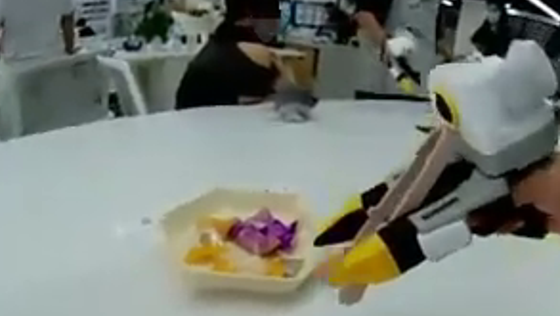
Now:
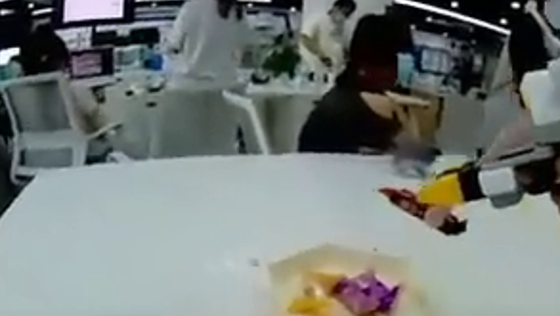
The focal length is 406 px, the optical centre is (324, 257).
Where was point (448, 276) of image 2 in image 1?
hidden
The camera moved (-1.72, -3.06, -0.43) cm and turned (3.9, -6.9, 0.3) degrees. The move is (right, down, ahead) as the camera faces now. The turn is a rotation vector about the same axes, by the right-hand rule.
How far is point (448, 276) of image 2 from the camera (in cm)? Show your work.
Same point in image 1: hidden, so can't triangulate
Estimated depth ≈ 55.3 cm
